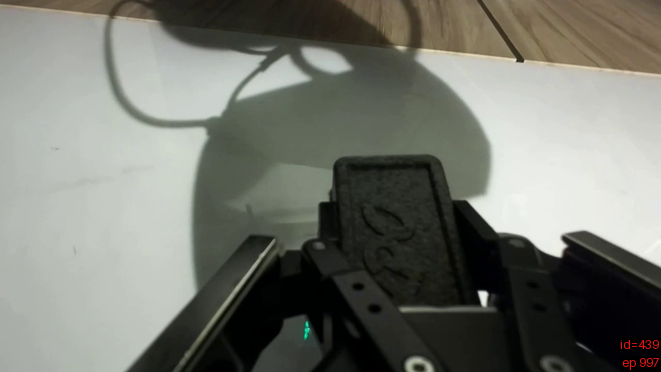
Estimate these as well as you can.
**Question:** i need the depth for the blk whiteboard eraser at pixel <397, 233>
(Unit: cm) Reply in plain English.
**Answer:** It's about 15.2 centimetres away.

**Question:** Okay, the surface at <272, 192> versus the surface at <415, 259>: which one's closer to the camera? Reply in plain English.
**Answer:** Looks like the surface at <415, 259>.

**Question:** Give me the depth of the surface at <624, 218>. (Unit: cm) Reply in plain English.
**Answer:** Roughly 29.2 centimetres.

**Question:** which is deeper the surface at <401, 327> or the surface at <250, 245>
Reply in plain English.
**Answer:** Farther: the surface at <250, 245>

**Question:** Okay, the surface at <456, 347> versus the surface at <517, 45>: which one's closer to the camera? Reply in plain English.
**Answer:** The surface at <456, 347> is nearer.

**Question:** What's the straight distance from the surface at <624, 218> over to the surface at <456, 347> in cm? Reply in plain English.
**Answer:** Straight line: 28.8 centimetres.

